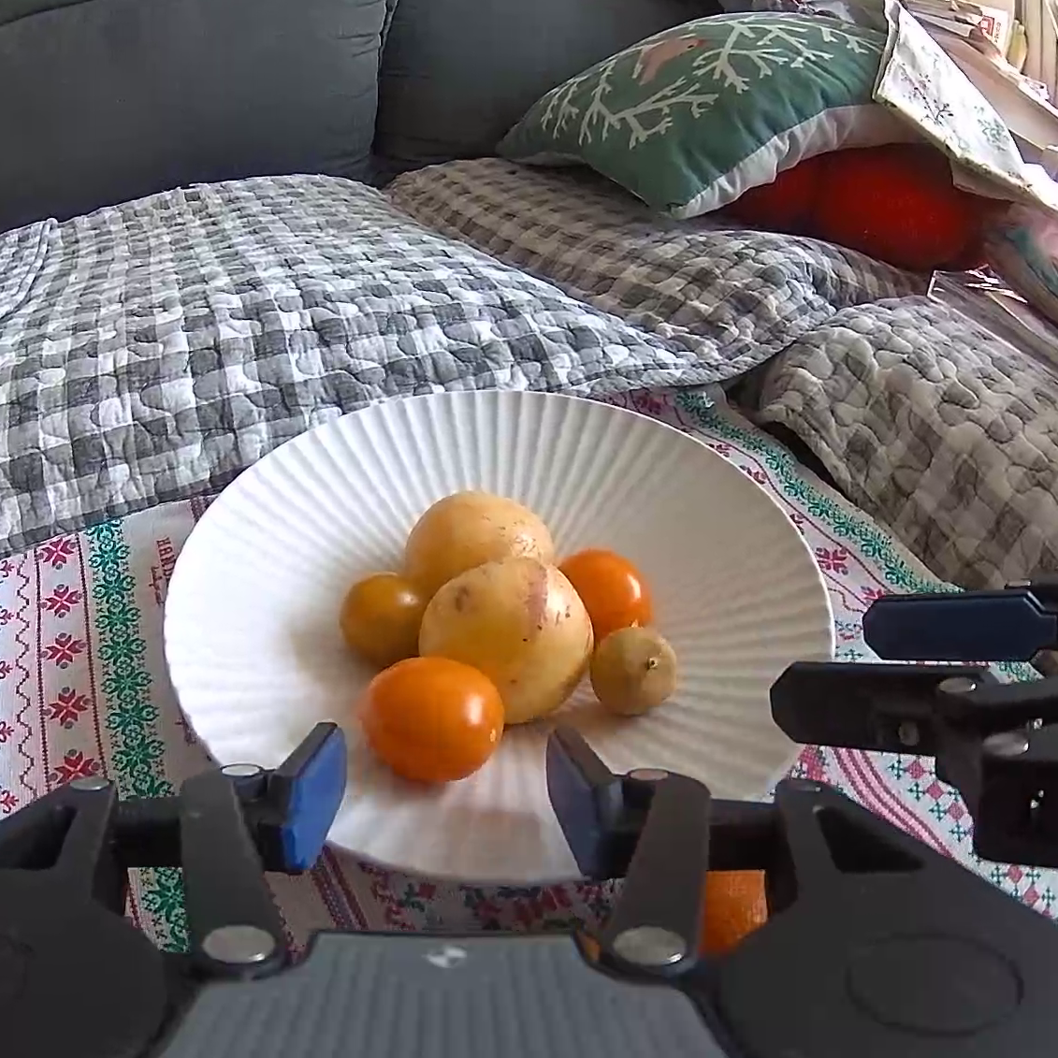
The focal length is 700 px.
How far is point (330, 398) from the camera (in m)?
0.306
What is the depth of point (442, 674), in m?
0.174
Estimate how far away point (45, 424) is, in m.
0.277
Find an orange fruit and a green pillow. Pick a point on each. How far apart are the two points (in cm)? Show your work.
Orange fruit: at (431, 716), depth ≈ 16.9 cm
Green pillow: at (702, 100), depth ≈ 38.4 cm
Gap in the image plane ≈ 41.8 cm
Depth gap = 38.4 - 16.9 = 21.5 cm
Straight-line distance = sqrt(gap in the image plane^2 + depth gap^2) = sqrt(41.8^2 + 21.5^2) = 47.0 cm
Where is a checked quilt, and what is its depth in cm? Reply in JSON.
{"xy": [185, 336], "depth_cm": 30.9}
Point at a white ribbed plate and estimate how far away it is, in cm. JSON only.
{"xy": [560, 429], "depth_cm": 28.4}
